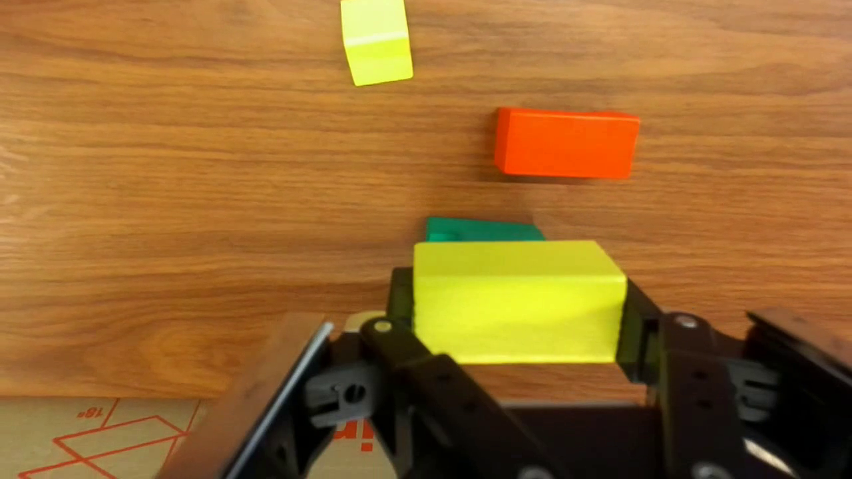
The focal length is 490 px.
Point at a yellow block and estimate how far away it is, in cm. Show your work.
Pixel: (519, 300)
Edges: (414, 303), (623, 301)
Size in the image = √((623 - 414)² + (303 - 301)²) = 209 px
Actual size ≈ 6.1 cm
Depth = focal length × actual size / size in the image = 490 × 6.1 / 209 = 14.3 cm
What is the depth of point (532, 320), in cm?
14.4
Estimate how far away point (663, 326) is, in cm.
12.3
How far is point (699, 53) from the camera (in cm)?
24.0
